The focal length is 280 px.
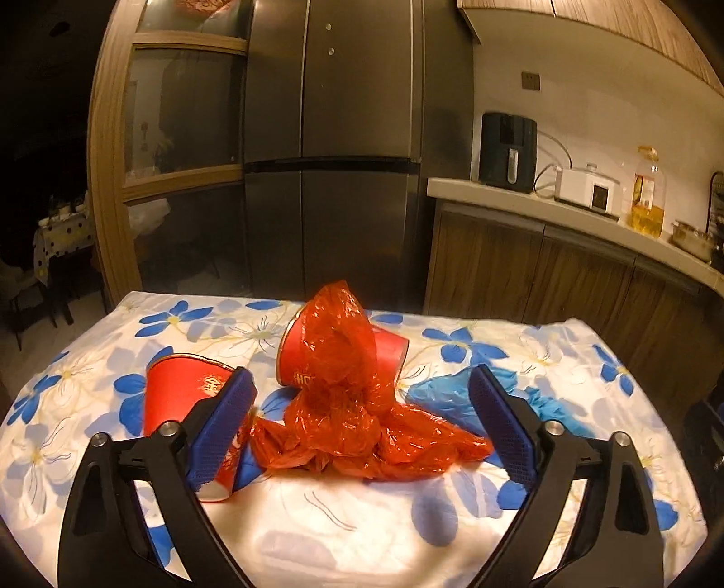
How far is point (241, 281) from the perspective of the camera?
48.53 inches

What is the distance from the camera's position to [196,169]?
847 mm

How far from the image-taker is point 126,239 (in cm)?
68.3

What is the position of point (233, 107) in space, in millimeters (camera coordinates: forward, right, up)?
(904, -540, 803)

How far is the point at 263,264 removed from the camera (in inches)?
41.74

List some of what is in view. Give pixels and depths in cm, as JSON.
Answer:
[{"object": "blue glove", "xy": [448, 398], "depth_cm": 18.0}, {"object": "fridge", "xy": [335, 158], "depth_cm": 71.7}, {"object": "crumpled red bag", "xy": [349, 407], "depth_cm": 12.9}, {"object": "table", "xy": [317, 520], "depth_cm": 11.9}]

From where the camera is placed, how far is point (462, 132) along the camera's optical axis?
0.900 m

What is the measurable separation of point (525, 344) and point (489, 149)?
833mm

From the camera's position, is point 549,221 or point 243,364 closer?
point 243,364

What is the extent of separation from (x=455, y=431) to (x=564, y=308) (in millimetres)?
696

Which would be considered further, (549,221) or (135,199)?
(135,199)

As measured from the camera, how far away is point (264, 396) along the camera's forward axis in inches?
8.09

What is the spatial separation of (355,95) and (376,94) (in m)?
0.062

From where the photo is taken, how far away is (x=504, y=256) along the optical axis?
68.7cm

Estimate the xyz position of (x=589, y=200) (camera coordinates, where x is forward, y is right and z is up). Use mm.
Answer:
(634, 740, 309)

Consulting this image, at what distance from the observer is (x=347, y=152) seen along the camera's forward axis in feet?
2.243

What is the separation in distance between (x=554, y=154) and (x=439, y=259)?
76.6 centimetres

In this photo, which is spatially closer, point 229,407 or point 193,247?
point 229,407
